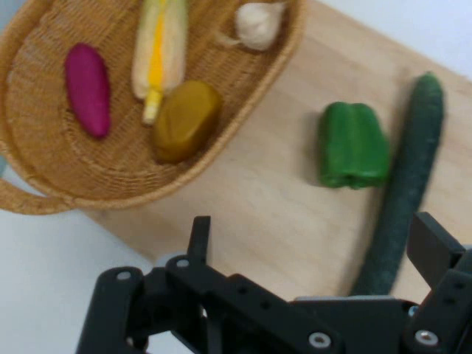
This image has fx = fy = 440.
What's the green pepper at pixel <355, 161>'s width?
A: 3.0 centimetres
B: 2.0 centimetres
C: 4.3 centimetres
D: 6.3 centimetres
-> D
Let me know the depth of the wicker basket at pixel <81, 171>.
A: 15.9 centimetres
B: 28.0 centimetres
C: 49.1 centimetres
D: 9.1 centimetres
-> C
